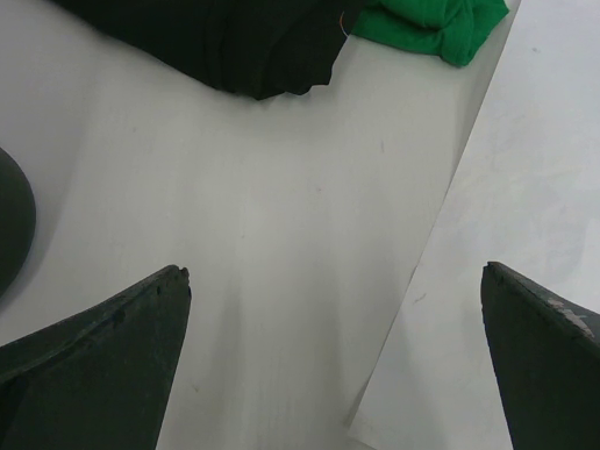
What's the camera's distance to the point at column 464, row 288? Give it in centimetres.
19.9 cm

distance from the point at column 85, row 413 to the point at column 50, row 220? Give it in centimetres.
14.7 cm

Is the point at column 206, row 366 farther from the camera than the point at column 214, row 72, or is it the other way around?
The point at column 214, row 72

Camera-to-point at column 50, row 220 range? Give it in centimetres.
21.8 cm

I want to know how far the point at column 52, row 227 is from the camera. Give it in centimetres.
21.7 cm

